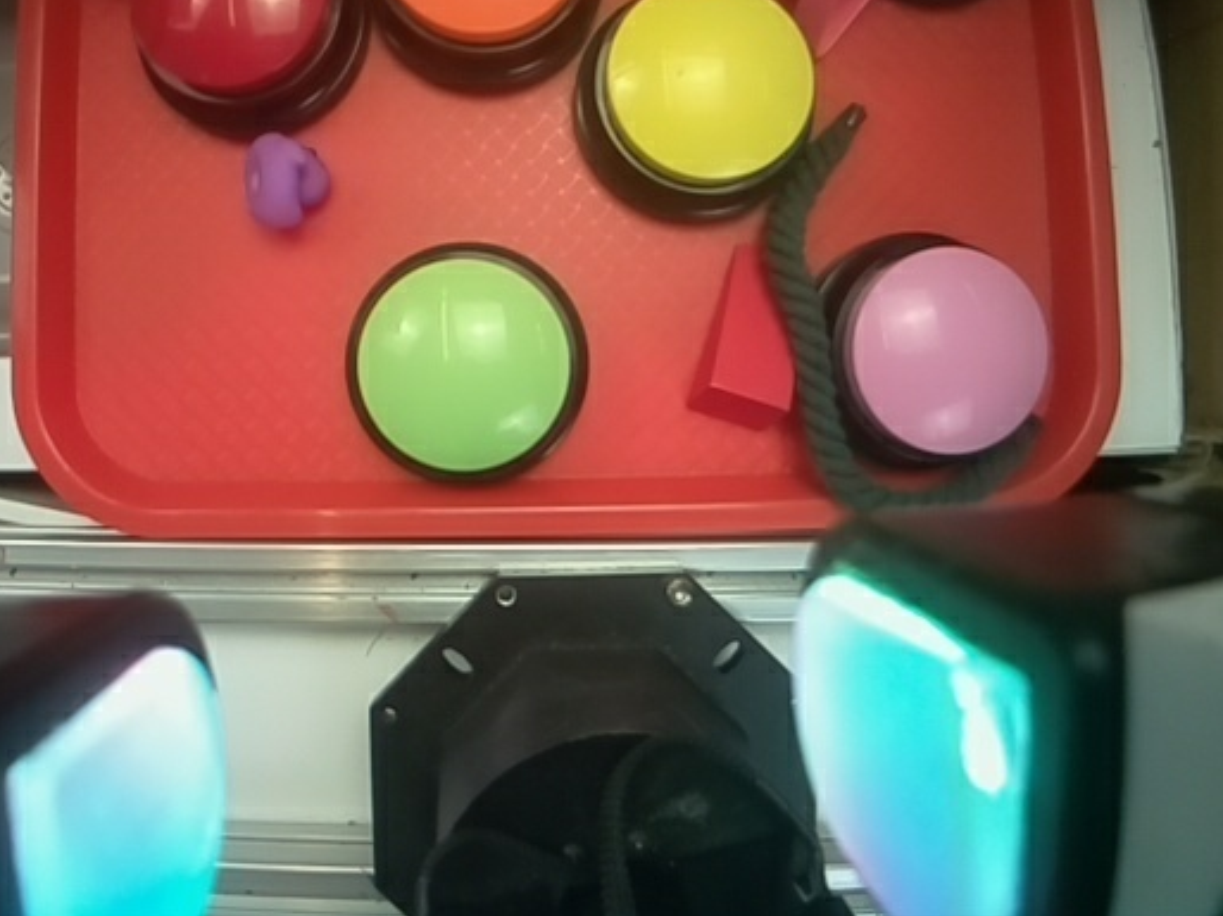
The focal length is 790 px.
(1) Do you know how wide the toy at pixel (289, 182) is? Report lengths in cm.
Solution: ~2.9 cm
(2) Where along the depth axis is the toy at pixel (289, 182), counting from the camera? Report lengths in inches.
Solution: ~10.4 in
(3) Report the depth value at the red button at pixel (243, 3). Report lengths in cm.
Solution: ~25.4 cm
